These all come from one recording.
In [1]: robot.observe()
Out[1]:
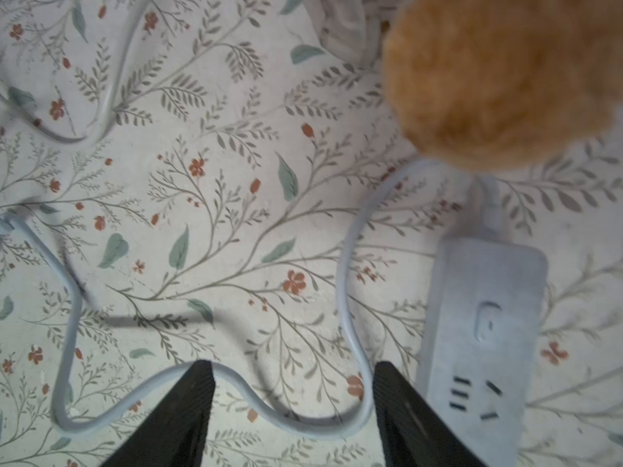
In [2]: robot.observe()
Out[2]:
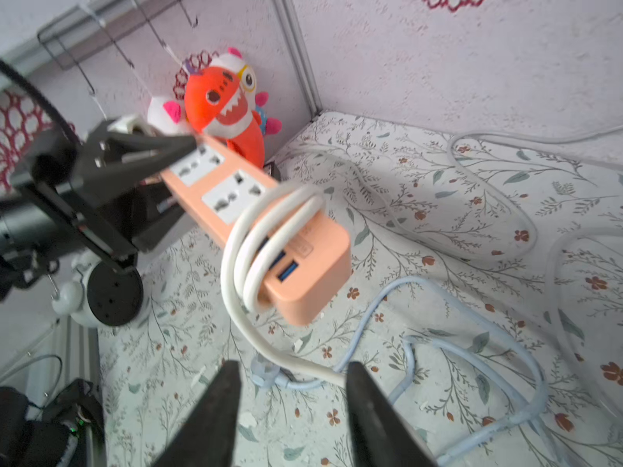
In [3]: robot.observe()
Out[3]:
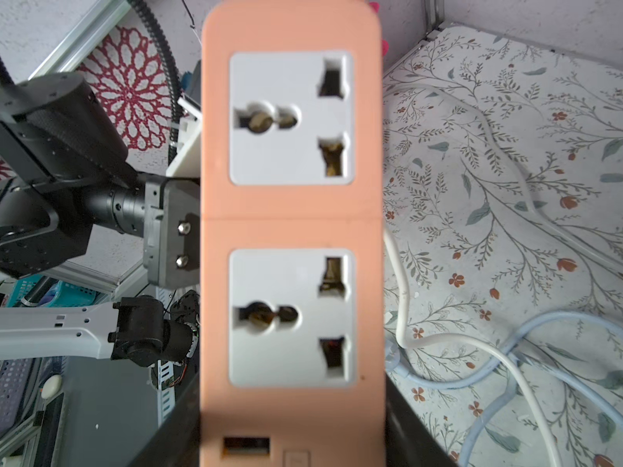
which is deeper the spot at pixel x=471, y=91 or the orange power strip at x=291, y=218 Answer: The spot at pixel x=471, y=91.
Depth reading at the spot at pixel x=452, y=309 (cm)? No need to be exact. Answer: The depth is 34cm.
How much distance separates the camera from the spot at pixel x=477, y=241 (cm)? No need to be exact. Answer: Roughly 36cm from the viewpoint.
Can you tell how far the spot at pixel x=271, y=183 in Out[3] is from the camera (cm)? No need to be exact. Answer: 7cm, roughly.
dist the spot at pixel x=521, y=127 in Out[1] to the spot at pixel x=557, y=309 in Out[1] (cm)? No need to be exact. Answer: Roughly 14cm in a straight line.
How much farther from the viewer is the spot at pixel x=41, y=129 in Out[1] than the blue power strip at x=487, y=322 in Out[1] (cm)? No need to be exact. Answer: The spot at pixel x=41, y=129 in Out[1] is 7cm farther back.
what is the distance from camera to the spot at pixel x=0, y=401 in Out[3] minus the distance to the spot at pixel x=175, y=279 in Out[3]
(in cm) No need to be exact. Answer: The gap is 55cm.
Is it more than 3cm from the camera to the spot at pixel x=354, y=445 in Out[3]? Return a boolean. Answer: true
